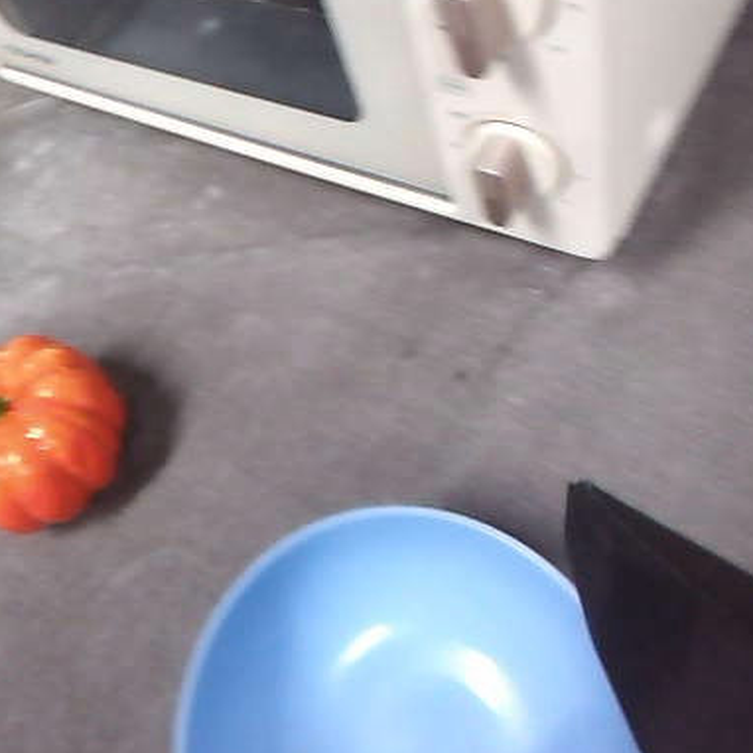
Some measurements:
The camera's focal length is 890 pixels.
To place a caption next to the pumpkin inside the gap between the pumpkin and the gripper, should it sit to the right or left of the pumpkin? Right.
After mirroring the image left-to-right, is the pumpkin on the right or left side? Right.
